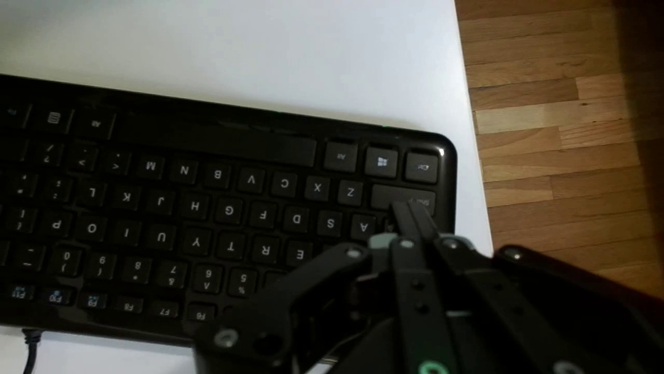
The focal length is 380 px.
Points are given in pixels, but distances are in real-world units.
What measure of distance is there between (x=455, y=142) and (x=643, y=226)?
1018mm

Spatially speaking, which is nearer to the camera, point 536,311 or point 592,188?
point 536,311

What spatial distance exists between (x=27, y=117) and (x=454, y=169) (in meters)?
0.247

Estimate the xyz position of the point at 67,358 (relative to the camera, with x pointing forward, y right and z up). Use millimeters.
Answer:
(217, -152, -97)

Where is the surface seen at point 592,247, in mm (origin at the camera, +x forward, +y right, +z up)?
(957, 646, -148)

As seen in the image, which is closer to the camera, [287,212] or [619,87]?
[287,212]

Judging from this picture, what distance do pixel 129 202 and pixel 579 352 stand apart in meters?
0.212

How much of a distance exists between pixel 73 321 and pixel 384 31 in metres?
0.247

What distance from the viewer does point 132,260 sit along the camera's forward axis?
20.5 cm

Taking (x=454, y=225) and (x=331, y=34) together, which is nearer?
(x=454, y=225)

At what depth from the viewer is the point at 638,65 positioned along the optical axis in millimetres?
1009

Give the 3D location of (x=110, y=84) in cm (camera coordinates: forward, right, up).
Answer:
(23.6, -13.9, 6.4)

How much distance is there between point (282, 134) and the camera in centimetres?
22.4

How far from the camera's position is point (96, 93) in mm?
223

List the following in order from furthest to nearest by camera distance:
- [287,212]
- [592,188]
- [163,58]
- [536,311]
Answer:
[592,188] > [163,58] > [287,212] > [536,311]

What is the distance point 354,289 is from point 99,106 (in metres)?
0.192

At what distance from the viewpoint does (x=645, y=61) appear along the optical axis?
3.319 feet

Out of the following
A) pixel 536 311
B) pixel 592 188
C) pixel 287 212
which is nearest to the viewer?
pixel 536 311

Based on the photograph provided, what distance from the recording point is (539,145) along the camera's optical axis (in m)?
0.976

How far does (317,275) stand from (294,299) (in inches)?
0.48

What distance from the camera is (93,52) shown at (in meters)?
0.238

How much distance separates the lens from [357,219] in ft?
0.702

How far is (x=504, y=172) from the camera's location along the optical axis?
967 mm
